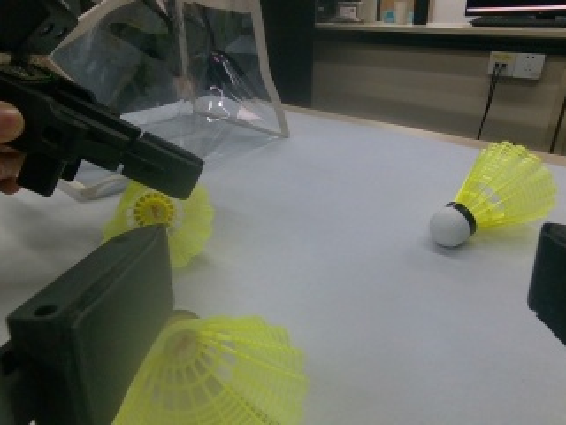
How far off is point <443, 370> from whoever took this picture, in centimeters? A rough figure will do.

17 centimeters

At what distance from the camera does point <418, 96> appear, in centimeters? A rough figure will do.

171 centimeters

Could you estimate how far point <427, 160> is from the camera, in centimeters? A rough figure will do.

39 centimeters

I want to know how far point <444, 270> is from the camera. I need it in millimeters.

230 millimeters

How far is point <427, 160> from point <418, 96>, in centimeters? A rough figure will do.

147 centimeters

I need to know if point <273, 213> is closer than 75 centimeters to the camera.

yes

